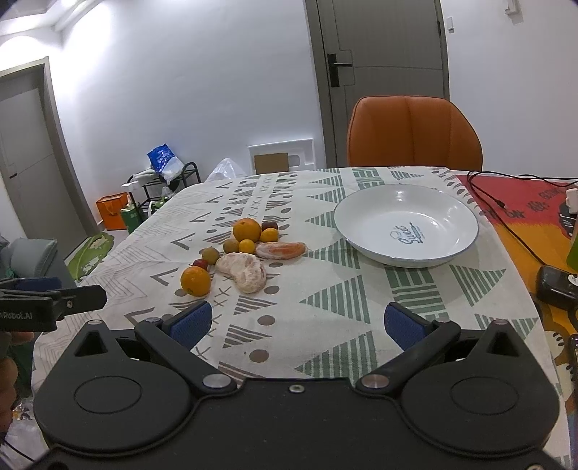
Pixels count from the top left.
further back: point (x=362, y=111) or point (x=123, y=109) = point (x=123, y=109)
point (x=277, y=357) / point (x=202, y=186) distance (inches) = 22
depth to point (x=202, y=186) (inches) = 27
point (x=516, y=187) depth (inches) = 19
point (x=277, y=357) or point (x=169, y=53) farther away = point (x=169, y=53)
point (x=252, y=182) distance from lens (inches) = 25
